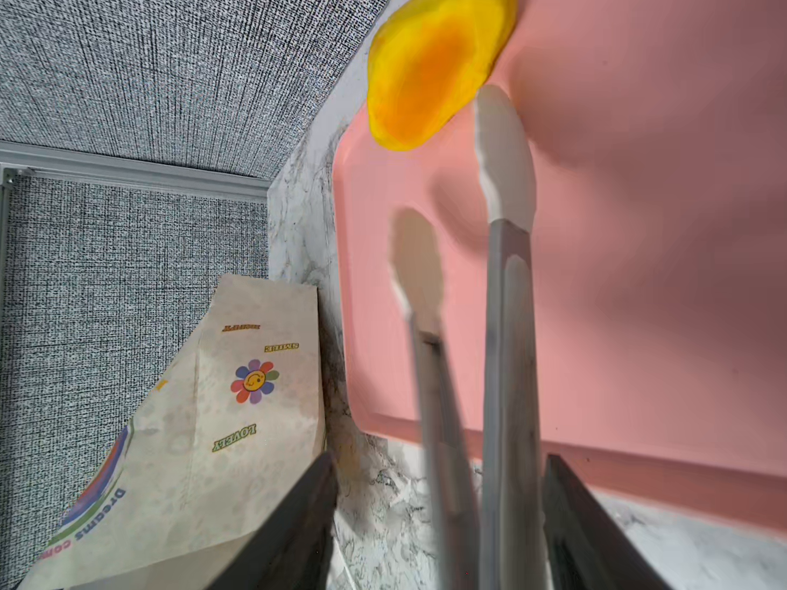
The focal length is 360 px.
As seen from the wrist camera, should the paper bag at 214,447 be pushed left or right so that it lines up with the gripper? right
Does the paper bag at 214,447 appear to the left or to the right of the pink tray at 742,102 in the frame? left
If the robot picked up the pink tray at 742,102, which way would it have to carry it in the image to reach the paper bag at 214,447, down or up? down
Does the paper bag at 214,447 have to move farther from or closer to the camera to get to the pink tray at 742,102? closer
